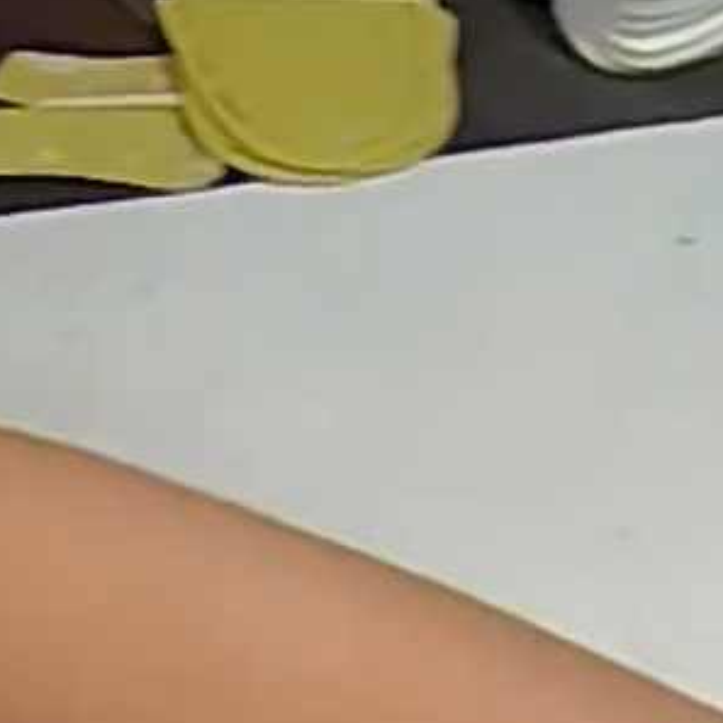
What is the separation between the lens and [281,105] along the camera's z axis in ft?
1.946

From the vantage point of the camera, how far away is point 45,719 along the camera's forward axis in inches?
9.51

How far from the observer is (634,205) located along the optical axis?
563mm

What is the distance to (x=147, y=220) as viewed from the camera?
22.39 inches

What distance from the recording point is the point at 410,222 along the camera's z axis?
1.847 feet

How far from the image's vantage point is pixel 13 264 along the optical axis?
0.553 metres

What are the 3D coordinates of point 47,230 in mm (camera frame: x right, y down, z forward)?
(-100, -42, 562)

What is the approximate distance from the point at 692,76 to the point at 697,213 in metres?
0.094

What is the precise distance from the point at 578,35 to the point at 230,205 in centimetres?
15.8

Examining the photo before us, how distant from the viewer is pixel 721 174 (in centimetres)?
58.1

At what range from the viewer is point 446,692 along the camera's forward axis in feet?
0.831

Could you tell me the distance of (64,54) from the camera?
635mm

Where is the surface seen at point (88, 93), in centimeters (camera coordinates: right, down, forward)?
(-9.5, -9.3, 61.5)

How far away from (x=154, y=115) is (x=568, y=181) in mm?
144

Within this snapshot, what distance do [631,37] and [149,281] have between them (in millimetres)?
202

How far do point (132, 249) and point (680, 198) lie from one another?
179mm

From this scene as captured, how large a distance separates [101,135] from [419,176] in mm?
110

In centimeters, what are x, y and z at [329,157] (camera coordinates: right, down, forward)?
(-1.0, -6.6, 57.2)
